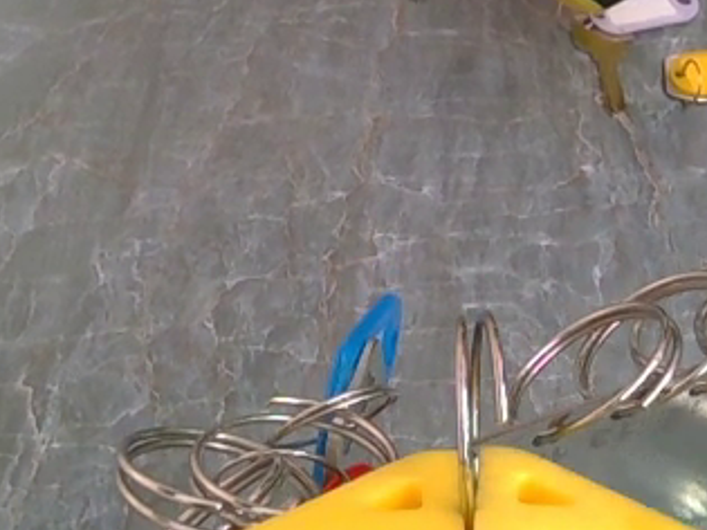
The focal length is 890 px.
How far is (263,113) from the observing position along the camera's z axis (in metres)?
0.342

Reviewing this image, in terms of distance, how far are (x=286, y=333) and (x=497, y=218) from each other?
0.083 meters

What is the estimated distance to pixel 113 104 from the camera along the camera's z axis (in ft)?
1.149

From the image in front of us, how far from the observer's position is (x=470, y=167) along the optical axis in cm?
32.1

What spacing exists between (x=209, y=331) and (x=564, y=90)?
0.160 meters

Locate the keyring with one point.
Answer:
(692, 335)

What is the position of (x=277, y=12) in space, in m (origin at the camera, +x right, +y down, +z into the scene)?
(-0.032, -0.106, 0.369)

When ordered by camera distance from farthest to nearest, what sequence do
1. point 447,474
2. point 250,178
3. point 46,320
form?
point 250,178, point 46,320, point 447,474

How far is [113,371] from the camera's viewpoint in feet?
0.966

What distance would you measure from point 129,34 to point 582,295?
0.699 ft

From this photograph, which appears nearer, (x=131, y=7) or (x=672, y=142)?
(x=672, y=142)

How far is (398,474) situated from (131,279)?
23.8 centimetres

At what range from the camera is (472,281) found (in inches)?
11.73

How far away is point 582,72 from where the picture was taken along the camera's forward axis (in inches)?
13.35

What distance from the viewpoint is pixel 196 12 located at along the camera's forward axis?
0.372 metres

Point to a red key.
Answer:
(337, 477)

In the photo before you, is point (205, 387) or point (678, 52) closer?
point (205, 387)

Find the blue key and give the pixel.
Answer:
[371, 346]

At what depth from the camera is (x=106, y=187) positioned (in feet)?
1.084

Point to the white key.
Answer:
[647,10]

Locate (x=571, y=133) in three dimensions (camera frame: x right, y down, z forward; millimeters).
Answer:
(82, -50, 325)
